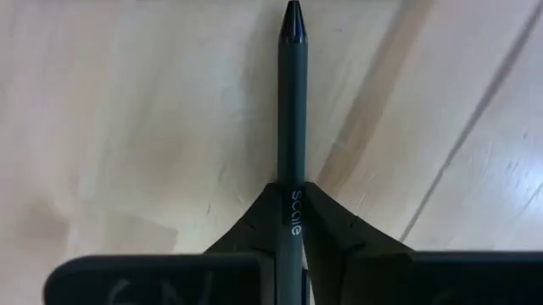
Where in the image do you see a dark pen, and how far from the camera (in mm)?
(292, 110), 80 mm

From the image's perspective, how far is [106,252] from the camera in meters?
0.099

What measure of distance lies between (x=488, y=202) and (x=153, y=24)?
0.119 metres

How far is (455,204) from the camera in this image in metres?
0.093

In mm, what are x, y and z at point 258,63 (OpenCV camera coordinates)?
(-3, -25, 79)

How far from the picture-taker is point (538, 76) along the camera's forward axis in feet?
0.262

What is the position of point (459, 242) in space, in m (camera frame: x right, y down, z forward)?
(0.068, 0.032, 0.097)

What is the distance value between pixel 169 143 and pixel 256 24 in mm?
44

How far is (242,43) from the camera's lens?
77mm

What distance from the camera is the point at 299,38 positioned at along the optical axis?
74 millimetres

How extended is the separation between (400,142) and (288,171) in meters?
0.036

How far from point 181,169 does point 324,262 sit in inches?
2.01

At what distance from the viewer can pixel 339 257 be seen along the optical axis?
0.061 metres

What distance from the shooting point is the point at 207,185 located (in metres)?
0.091

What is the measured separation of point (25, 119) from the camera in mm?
84
